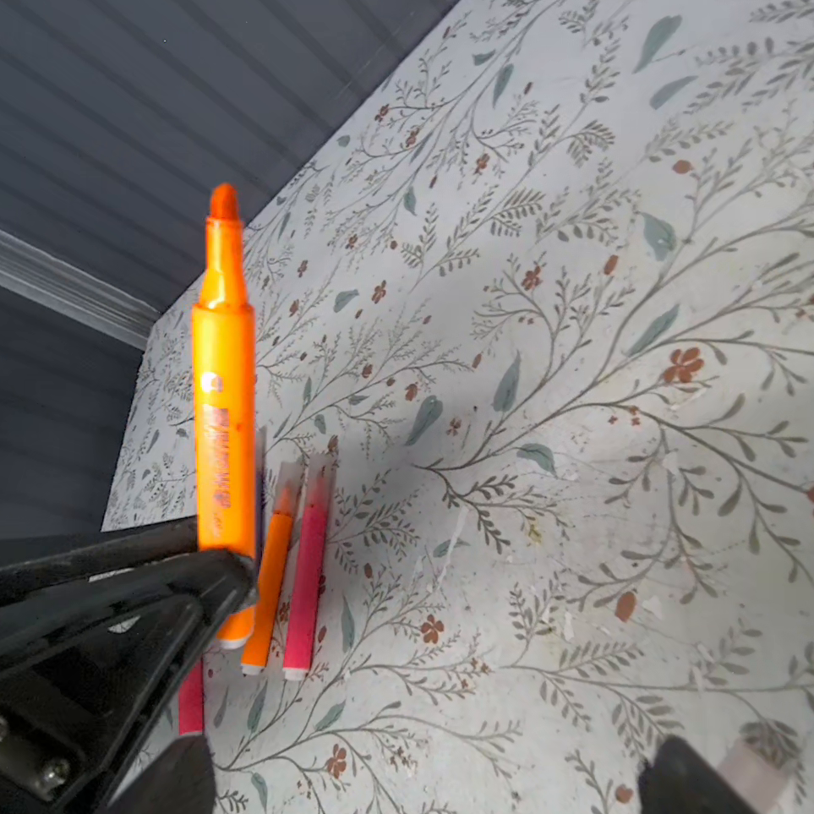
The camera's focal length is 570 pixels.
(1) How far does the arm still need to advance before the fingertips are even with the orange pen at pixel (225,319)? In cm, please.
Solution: 7.4
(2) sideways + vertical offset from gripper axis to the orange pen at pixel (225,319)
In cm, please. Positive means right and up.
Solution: [-4.7, 5.1]
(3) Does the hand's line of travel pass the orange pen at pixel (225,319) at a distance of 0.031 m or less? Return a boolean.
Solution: false
